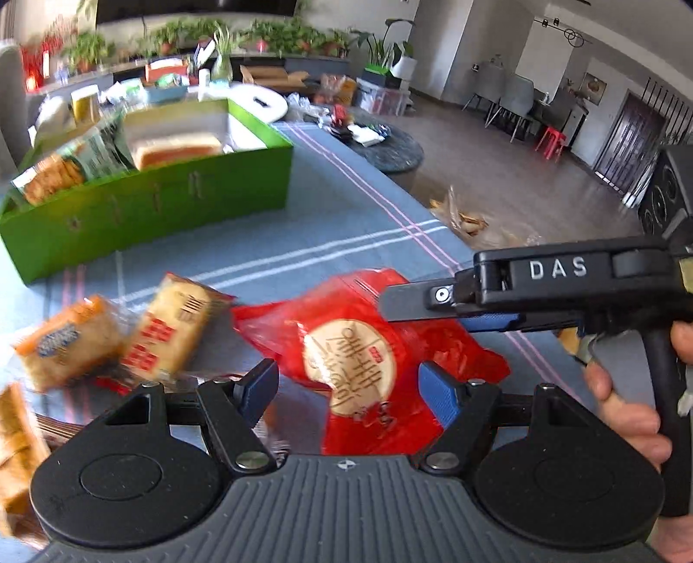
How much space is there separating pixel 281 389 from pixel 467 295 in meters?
0.119

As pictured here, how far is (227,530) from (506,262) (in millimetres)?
104

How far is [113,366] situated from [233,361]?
74 millimetres

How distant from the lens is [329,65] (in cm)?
227.9

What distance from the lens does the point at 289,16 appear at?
6.268ft

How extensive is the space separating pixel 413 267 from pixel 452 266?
0.140ft

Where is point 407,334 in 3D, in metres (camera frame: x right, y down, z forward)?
(0.029, 0.021, 0.152)

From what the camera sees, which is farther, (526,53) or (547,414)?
(526,53)

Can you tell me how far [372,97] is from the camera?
2.391 metres

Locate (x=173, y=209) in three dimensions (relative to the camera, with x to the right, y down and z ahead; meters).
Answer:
(-0.142, -0.066, 0.236)

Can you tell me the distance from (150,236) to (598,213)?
3.827 m

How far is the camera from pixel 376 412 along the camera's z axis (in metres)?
0.136

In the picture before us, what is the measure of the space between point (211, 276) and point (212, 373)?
83 millimetres

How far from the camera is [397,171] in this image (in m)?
0.911

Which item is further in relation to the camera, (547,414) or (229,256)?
(229,256)

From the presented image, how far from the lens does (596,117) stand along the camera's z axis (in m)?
3.610

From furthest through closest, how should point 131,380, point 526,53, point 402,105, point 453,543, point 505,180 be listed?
point 526,53 → point 402,105 → point 505,180 → point 131,380 → point 453,543

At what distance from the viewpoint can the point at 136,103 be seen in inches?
29.32

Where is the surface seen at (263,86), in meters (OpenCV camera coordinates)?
(-0.548, -1.350, 1.800)

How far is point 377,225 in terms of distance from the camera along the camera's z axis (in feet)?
1.051

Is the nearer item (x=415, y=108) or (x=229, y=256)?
(x=229, y=256)

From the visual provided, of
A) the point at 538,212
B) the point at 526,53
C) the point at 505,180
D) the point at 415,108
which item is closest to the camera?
the point at 538,212

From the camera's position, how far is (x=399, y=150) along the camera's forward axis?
1.034 metres
